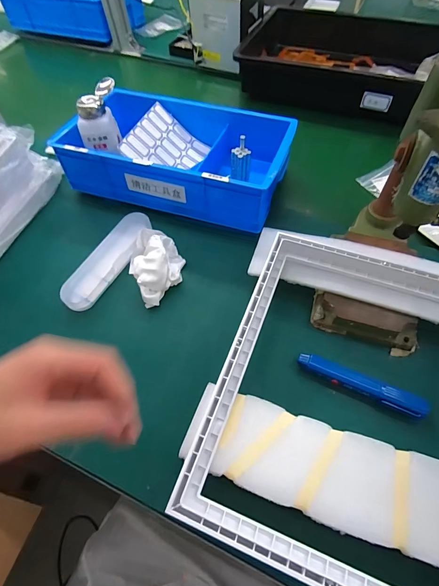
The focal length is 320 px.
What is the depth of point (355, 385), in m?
0.359
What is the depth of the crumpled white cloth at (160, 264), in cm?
45.2
